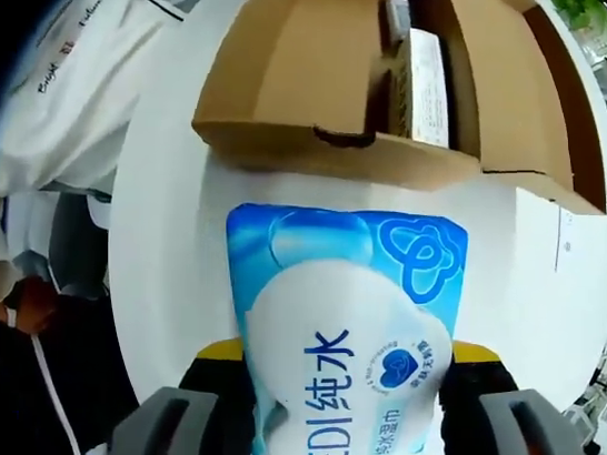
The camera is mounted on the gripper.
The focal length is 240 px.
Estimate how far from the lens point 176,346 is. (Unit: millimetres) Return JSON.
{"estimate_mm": 191}
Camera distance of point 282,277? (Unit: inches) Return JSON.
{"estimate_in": 2.6}
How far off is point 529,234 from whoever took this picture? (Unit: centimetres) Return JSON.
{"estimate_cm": 17.9}
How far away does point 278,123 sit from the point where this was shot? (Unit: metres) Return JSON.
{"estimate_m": 0.097}
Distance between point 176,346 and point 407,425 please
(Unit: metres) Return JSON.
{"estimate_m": 0.221}
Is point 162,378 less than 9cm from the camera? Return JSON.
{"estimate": false}
